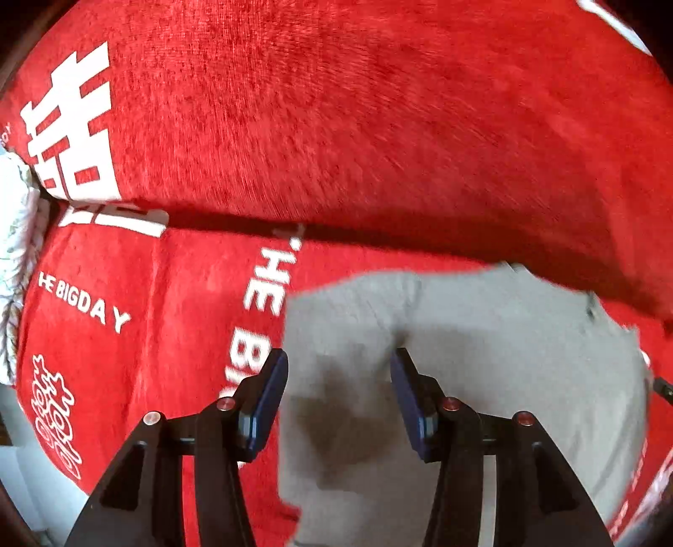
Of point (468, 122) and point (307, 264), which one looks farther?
point (307, 264)

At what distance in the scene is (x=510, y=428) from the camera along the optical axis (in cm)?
6.5

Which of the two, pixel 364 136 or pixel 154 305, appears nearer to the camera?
pixel 364 136

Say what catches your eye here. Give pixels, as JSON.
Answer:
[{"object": "red printed blanket", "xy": [337, 126]}]

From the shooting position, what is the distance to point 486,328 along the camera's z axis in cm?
19.5

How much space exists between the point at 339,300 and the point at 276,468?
14.9 centimetres

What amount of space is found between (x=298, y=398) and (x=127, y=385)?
0.692 ft

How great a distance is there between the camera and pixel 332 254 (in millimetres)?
232

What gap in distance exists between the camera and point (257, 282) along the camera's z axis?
0.225 meters

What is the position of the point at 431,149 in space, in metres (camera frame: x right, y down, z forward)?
(0.055, -0.080, 0.131)

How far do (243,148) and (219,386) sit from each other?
191mm

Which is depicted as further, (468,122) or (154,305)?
(154,305)

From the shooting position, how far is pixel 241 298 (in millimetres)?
221

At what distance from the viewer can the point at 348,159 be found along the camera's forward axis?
154mm

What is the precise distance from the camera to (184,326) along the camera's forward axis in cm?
21.9

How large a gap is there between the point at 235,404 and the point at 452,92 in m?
0.169

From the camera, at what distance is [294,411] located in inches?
7.02

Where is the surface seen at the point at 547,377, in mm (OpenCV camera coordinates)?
(192, 84, 171)
